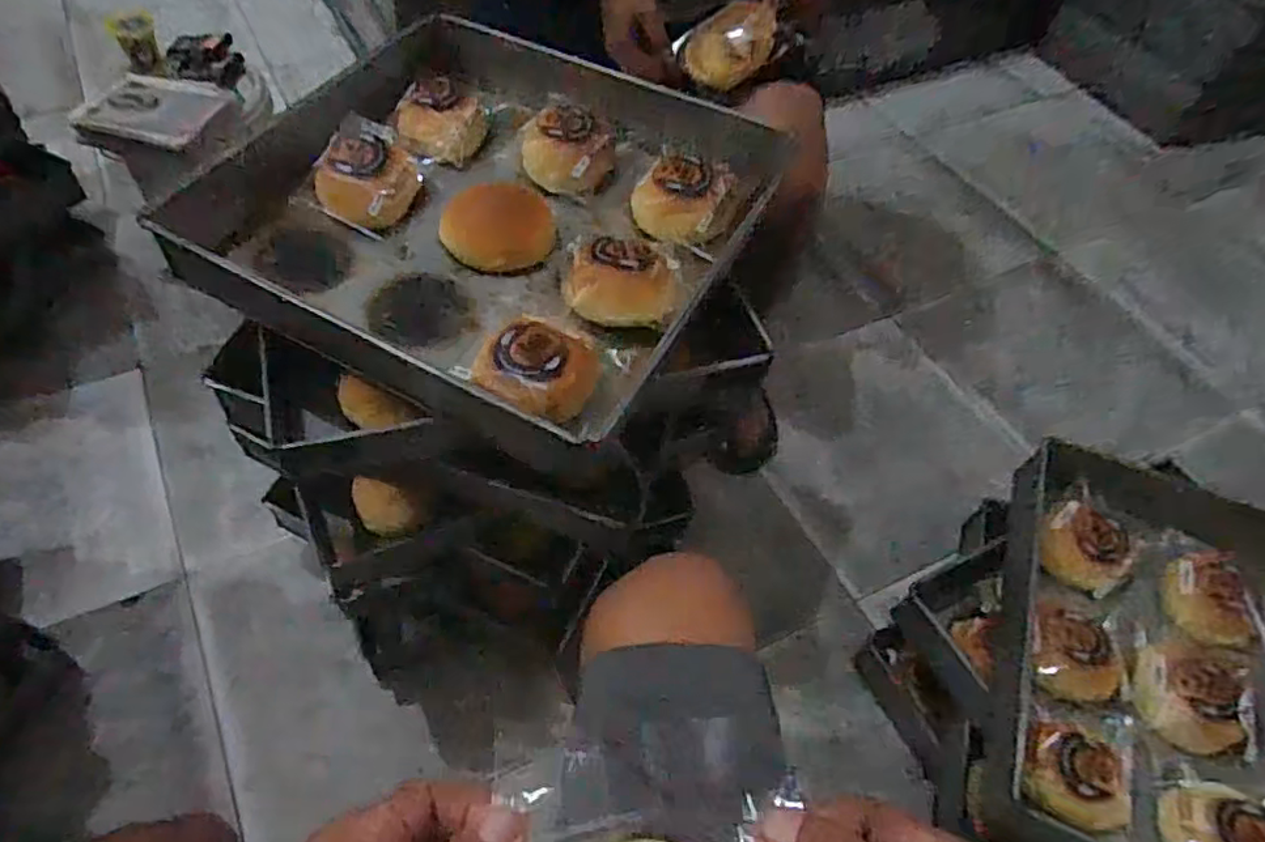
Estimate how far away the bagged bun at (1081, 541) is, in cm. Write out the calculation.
Edges: (1044, 517), (1127, 574)
Physical size ≈ 10.4 cm
Size in the image = √((1127 - 1044)² + (574 - 517)²) = 101 px
Focal length ≈ 740 px
Distance = focal length × physical size / size in the image = 740 × 10.4 / 101 = 76.2 cm
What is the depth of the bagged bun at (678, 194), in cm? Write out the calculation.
Edges: (629, 199), (739, 199)
Physical size ≈ 10.2 cm
Size in the image = 739 - 629 = 110 px
Distance = focal length × physical size / size in the image = 740 × 10.2 / 110 = 68.6 cm
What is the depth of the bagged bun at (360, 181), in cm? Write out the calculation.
Edges: (323, 150), (413, 207)
Physical size ≈ 9.6 cm
Size in the image = √((413 - 323)² + (207 - 150)²) = 107 px
Distance = focal length × physical size / size in the image = 740 × 9.6 / 107 = 66.4 cm
